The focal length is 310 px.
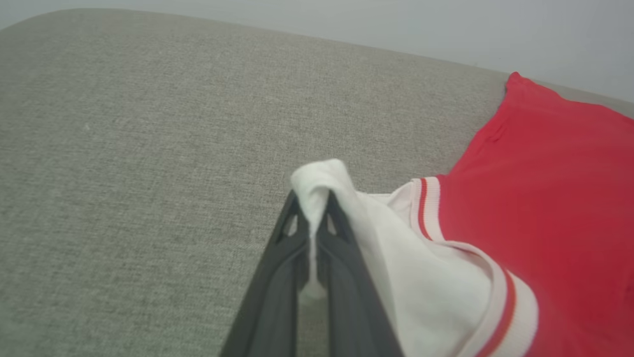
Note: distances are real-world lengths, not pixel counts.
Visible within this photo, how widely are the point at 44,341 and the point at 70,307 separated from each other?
0.047 feet

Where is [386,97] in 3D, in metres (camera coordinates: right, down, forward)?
(0.063, -0.074, 0.283)

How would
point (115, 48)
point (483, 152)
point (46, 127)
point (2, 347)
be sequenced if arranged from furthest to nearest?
point (115, 48)
point (483, 152)
point (46, 127)
point (2, 347)

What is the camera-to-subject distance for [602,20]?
0.509 meters

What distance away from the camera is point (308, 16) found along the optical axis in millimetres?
536

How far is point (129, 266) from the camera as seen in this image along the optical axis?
0.144 m

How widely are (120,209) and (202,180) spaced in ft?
0.143

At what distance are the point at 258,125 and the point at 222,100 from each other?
42mm

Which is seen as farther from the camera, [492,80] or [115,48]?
[492,80]

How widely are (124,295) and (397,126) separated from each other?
0.209 meters

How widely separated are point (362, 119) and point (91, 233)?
191mm

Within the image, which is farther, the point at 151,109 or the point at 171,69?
the point at 171,69

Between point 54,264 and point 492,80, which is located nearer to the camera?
point 54,264

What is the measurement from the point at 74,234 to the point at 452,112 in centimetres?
28.6

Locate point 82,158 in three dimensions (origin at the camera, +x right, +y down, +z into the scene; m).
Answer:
(-0.138, -0.012, 0.185)

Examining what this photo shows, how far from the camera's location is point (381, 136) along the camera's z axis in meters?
0.238

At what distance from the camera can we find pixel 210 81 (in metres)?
0.261

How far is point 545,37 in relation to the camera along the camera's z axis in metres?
0.537

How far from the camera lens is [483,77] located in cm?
36.7

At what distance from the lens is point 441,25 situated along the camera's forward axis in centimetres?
53.3

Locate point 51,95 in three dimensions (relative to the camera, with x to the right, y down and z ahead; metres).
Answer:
(-0.192, -0.060, 0.224)

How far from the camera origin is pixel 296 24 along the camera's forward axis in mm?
546

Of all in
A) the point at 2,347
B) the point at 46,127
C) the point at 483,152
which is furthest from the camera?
the point at 483,152
